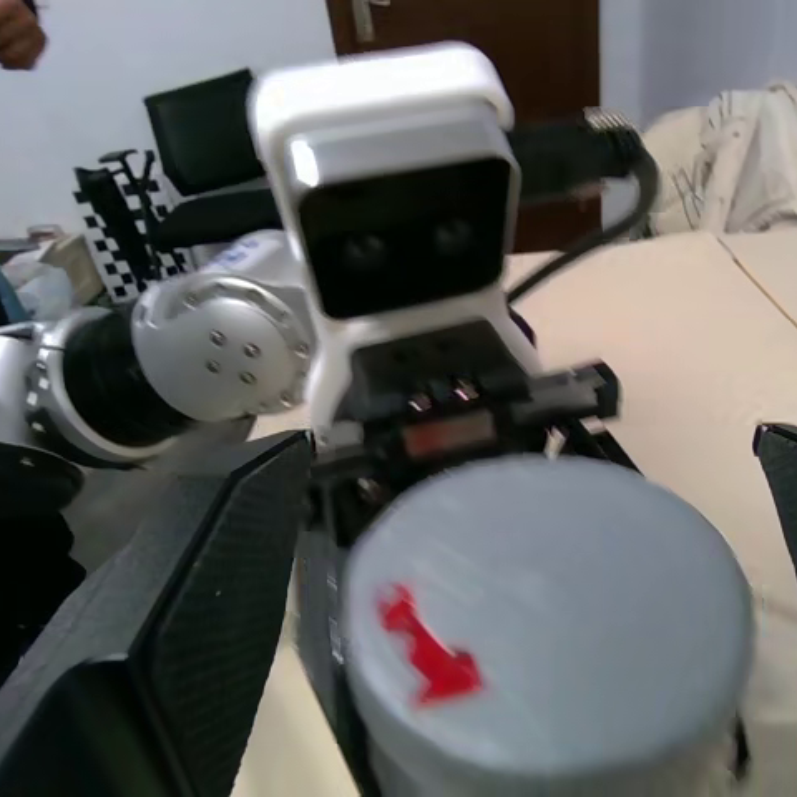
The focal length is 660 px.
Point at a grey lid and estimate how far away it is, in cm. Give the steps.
Position in the image: (593, 596)
Endpoints: (346, 625), (751, 625)
Size in pixels = 751 − 346 = 405 px
True size ≈ 4.6 cm
Depth = focal length × true size ÷ size in pixels = 660 × 4.6 ÷ 405 = 7.5 cm
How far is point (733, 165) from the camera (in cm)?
106.1
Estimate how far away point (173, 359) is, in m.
0.223
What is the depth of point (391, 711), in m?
0.067
